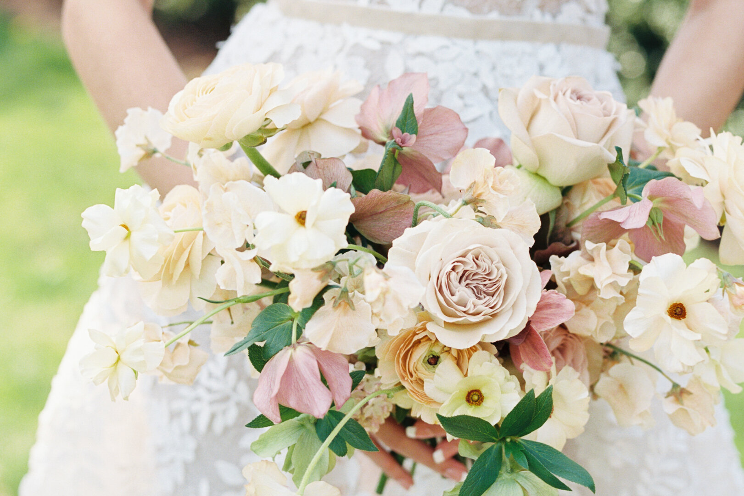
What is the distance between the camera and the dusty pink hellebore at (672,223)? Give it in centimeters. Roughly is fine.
Depth: 90 cm.

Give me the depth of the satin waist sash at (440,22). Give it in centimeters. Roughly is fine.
Close to 118 cm.

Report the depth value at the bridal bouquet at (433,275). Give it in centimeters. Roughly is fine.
Estimated at 84 cm.

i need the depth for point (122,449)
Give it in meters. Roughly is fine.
1.31 m or so.

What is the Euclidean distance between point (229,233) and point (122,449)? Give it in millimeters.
That's roughly 495 mm.

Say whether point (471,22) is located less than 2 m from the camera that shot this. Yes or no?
Yes.

